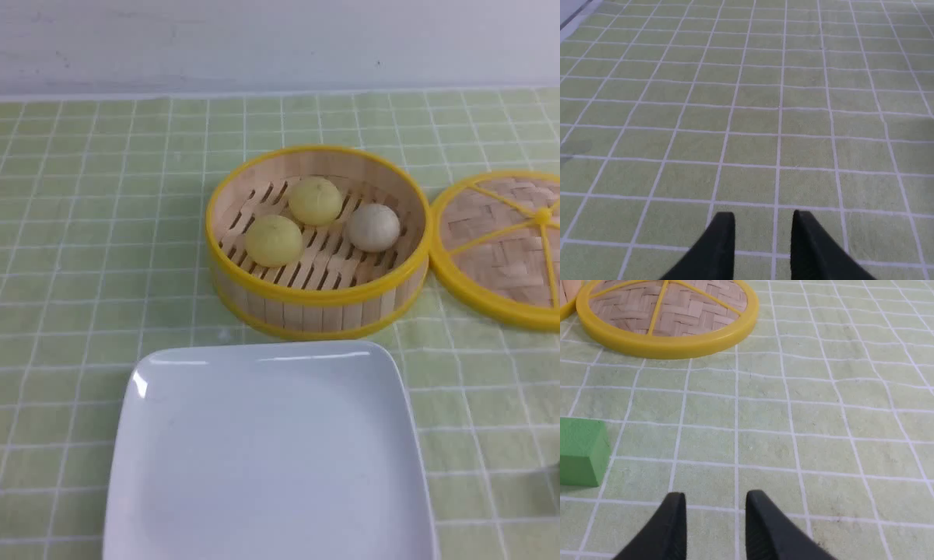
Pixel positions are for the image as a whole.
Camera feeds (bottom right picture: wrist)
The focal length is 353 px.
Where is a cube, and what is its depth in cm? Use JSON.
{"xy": [574, 451], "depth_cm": 23.3}
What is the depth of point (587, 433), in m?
0.24
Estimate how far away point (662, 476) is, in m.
0.26
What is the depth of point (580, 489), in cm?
25.2
